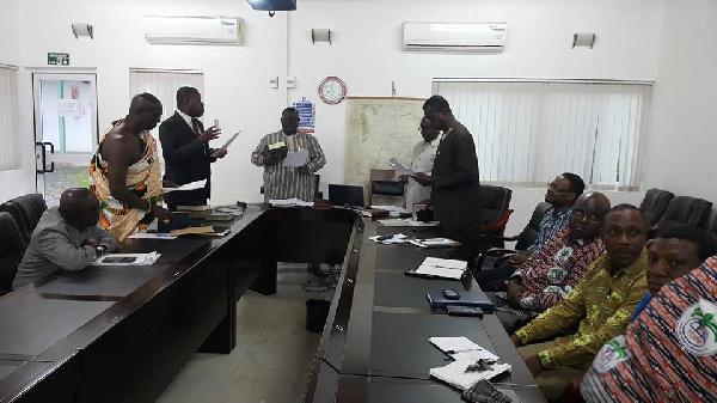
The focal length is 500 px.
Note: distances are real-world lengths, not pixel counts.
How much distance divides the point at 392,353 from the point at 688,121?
14.7 ft

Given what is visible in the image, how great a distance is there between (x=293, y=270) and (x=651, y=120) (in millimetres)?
4090

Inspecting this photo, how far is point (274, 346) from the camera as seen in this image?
320 cm

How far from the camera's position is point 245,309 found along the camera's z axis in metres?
3.86

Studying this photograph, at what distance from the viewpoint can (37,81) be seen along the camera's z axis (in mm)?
5688

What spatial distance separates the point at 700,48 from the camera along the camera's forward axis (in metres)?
4.45

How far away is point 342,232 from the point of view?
406cm

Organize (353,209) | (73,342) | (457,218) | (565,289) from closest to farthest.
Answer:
(73,342)
(565,289)
(457,218)
(353,209)

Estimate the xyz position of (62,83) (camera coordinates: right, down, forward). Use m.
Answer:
(-3.40, -1.36, 5.73)

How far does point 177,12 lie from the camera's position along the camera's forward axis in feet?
18.0

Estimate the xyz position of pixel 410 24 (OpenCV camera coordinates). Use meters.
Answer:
(0.55, -1.87, 5.26)

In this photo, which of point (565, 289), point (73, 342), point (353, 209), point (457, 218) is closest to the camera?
point (73, 342)

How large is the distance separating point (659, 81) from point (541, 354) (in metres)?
4.58

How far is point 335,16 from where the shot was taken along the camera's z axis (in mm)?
5422

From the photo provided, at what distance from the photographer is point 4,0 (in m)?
5.34

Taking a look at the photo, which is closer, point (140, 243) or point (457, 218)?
point (140, 243)

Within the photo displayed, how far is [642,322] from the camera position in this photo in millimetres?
1215

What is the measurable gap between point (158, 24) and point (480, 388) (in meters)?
5.41

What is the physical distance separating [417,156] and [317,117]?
138 centimetres

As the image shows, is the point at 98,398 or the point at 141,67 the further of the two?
the point at 141,67

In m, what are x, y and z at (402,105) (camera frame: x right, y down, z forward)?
(0.48, -1.05, 5.47)

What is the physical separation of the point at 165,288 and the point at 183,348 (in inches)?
23.5

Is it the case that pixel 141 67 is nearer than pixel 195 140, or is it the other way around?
pixel 195 140
